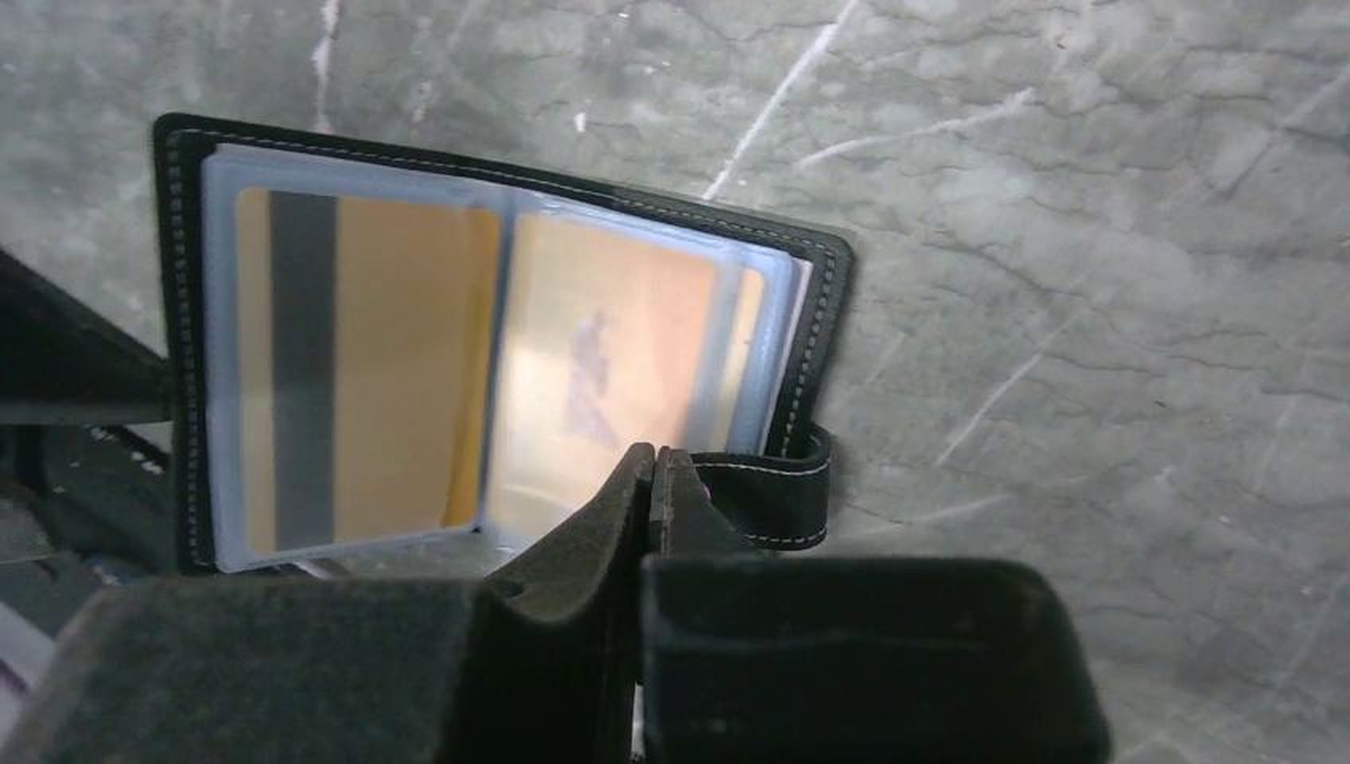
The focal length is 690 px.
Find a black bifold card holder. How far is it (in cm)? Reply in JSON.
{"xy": [457, 322], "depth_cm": 17.2}
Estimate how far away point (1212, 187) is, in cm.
12.1
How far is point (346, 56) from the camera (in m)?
0.188
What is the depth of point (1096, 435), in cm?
13.7
